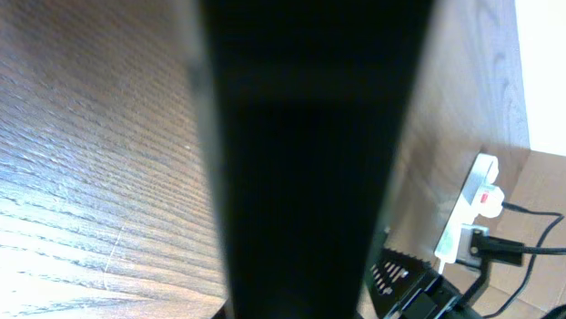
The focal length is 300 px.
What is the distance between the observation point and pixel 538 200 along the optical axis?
806 millimetres

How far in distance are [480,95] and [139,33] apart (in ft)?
1.653

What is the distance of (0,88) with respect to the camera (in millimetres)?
119

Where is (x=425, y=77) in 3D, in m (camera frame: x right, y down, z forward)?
(0.163, -0.094, 0.334)

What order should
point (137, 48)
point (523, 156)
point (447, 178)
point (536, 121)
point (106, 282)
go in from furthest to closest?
point (523, 156), point (536, 121), point (447, 178), point (106, 282), point (137, 48)

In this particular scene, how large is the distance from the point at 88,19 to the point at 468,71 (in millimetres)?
450

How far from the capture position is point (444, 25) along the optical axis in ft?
1.088

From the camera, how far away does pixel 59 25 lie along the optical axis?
12.5 cm

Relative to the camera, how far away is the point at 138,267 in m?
0.176

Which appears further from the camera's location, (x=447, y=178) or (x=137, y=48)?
(x=447, y=178)

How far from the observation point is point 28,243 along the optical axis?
0.454 feet

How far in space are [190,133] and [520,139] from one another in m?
0.877

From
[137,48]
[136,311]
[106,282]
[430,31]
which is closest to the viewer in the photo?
[136,311]

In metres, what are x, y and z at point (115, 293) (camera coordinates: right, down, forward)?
(-0.097, 0.078, 0.171)

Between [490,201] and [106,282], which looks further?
[490,201]

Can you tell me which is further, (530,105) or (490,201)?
(530,105)

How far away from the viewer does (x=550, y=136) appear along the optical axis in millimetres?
757

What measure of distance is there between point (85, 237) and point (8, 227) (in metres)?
0.031

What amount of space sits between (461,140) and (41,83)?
20.33 inches

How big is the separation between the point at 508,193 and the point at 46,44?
1.027 metres

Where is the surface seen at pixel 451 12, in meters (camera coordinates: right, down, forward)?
(0.194, -0.169, 0.334)

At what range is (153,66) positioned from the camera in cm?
15.2

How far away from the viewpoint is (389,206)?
1.199 feet
